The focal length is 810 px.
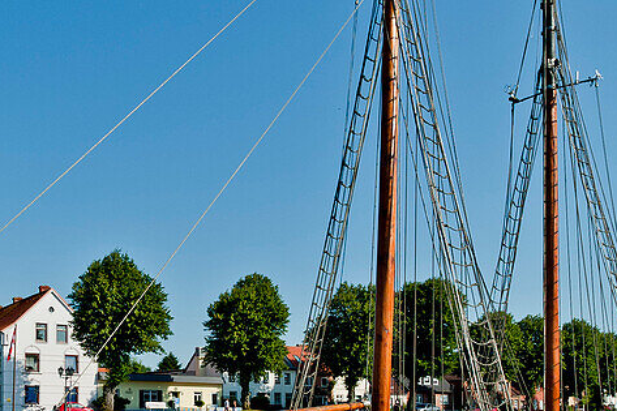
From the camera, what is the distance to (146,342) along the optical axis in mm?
63937

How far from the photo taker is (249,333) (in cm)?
7337

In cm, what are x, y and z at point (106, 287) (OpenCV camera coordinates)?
(-1684, 688, 6514)

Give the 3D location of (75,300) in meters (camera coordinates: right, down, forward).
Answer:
(-19.92, 8.16, 66.38)

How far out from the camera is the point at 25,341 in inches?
2612

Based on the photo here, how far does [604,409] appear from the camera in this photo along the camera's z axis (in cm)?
4227

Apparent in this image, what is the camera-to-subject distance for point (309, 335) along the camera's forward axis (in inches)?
633

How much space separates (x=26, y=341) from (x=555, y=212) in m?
54.9

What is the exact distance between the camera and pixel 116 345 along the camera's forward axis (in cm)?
6306

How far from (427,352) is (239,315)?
670 inches

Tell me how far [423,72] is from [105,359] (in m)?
55.2

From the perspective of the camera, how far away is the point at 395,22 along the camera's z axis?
15.1m

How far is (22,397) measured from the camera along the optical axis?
216ft

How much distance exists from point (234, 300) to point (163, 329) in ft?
34.1

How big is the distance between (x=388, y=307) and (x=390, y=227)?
135cm

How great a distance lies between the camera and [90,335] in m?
65.3

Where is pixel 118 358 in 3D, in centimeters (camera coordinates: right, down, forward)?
(-1568, 1261, 6412)

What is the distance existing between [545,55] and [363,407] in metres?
14.1
